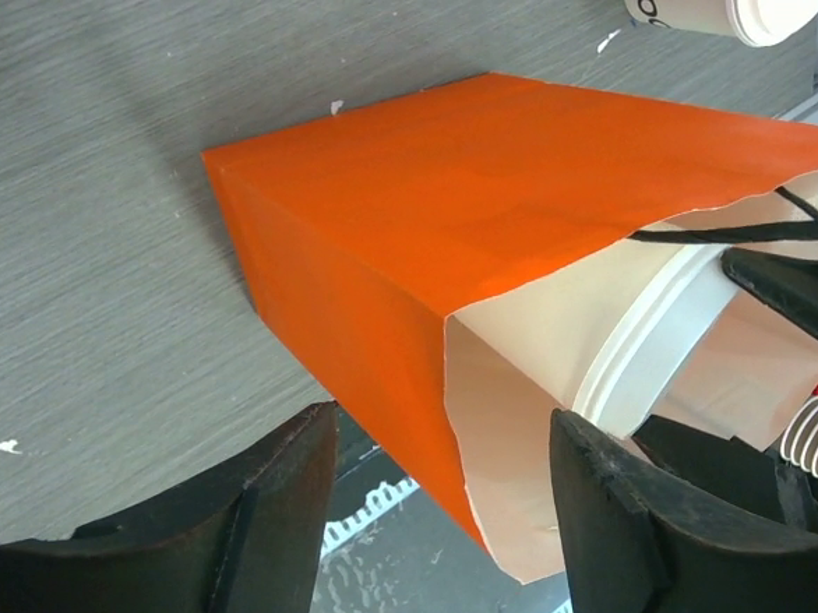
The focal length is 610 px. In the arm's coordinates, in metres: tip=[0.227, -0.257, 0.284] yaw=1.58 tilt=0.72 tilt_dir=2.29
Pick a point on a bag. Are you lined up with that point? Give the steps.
Bag: pixel (445, 182)
Going straight down, the gripper lands at: (192, 211)
Error right in the image ≈ 0.074 m
Error up in the image ≈ 0.032 m
Image right, in the arm's axes = (cos(yaw), sin(yaw)) = (cos(1.58), sin(1.58)) = (-0.009, 1.000)
Image up, in the arm's axes = (-sin(yaw), cos(yaw)) = (-1.000, -0.009)
Move = error right × image right + error up × image up = 0.074 × (-0.009, 1.000) + 0.032 × (-1.000, -0.009) = (-0.033, 0.074) m
Goal = tip + move = (0.227, -0.257) + (-0.033, 0.074) = (0.194, -0.183) m
Length of the move = √((-0.033)² + 0.074²) = 0.081 m
Lined up (within 0.02 m)? 0.081 ≥ 0.02, so no
